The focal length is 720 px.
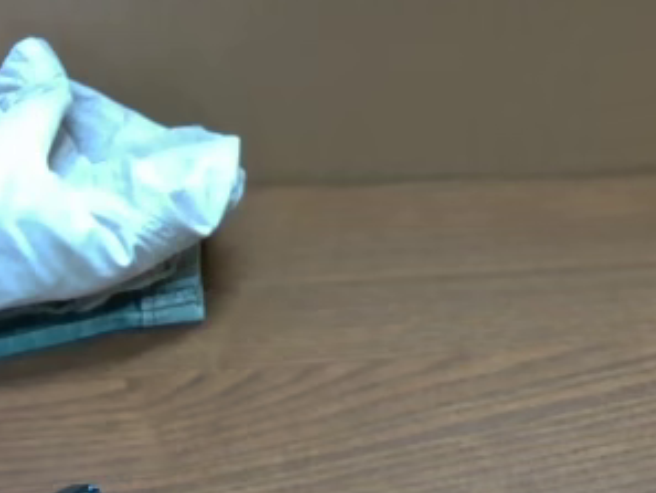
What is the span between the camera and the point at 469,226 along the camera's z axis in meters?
0.547

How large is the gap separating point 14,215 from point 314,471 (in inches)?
7.40

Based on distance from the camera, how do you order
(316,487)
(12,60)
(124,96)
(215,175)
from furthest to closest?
(124,96), (12,60), (215,175), (316,487)

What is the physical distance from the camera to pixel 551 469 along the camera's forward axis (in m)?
0.321

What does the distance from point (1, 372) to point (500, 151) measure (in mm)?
409

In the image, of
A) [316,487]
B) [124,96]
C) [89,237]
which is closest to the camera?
[316,487]

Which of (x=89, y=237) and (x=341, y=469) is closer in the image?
(x=341, y=469)

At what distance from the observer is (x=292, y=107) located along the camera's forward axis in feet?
1.961

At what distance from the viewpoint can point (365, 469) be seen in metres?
0.333

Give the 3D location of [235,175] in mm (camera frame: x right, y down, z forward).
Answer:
(-50, -40, 429)

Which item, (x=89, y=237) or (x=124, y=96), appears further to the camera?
(x=124, y=96)

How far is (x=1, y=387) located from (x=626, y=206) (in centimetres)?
45.8

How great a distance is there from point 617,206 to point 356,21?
25.7 cm

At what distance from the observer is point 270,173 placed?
0.630 metres

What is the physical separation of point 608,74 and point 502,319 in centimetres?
27.4

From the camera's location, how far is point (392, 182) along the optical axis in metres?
0.630

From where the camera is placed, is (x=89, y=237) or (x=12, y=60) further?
(x=12, y=60)

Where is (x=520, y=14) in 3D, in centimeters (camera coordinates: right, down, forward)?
(15.2, -18.4, 55.5)

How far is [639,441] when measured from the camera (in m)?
0.333

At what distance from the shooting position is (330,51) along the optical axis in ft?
1.877

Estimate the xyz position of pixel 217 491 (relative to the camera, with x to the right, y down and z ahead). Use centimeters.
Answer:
(-4.8, 11.0, 33.0)

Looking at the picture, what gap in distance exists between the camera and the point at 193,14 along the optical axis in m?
0.558

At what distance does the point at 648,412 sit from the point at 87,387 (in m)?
0.296
